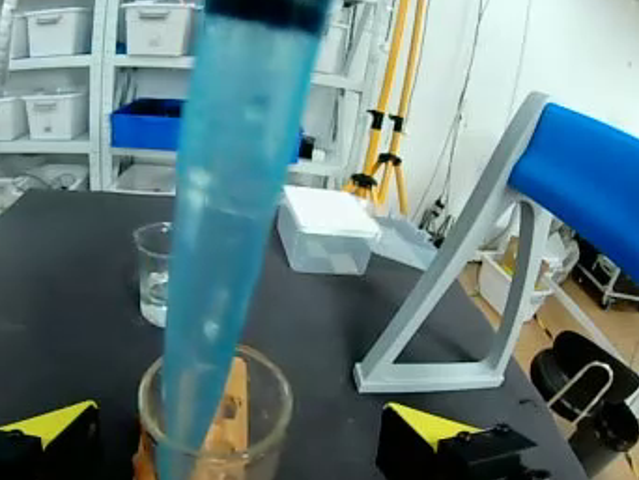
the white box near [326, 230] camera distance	467 millimeters
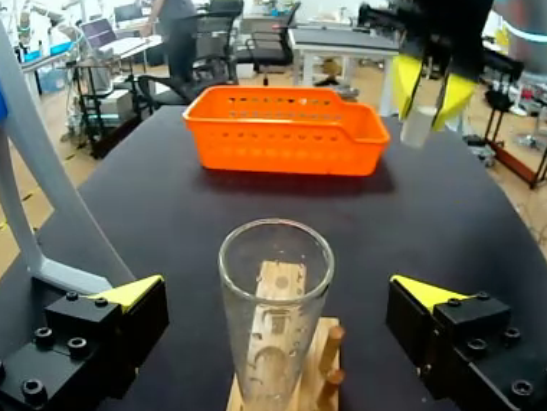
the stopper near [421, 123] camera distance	163 millimeters
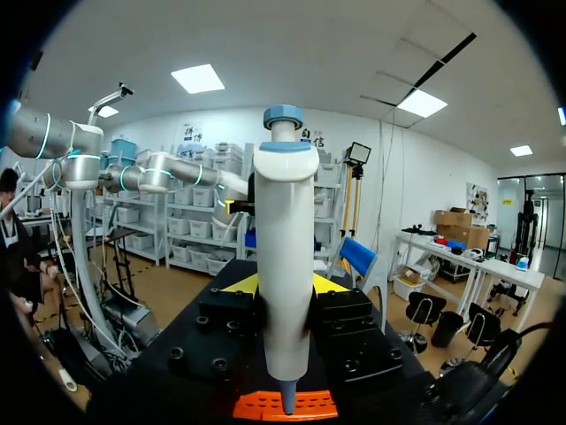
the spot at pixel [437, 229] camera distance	2682 millimeters
